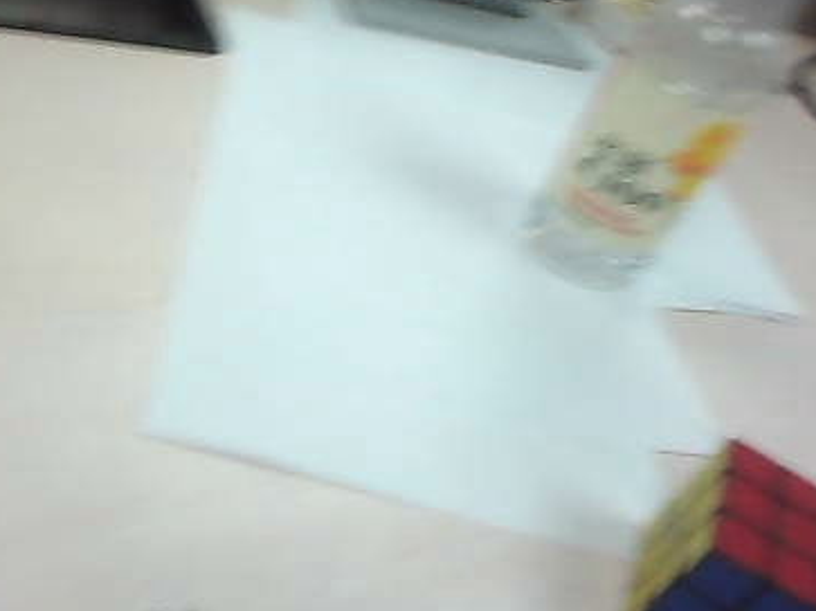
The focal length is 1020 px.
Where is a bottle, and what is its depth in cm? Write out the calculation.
Pixel: (659, 124)
Endpoints: (643, 28), (749, 107)
Size in the image = sqrt((749 - 643)^2 + (107 - 28)^2) = 132 px
Physical size ≈ 5.7 cm
Distance = focal length * physical size / size in the image = 1020 * 5.7 / 132 = 44.0 cm
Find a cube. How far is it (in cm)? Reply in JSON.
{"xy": [756, 596], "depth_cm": 31.6}
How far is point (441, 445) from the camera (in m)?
0.392
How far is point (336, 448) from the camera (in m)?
0.374
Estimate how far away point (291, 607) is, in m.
0.320
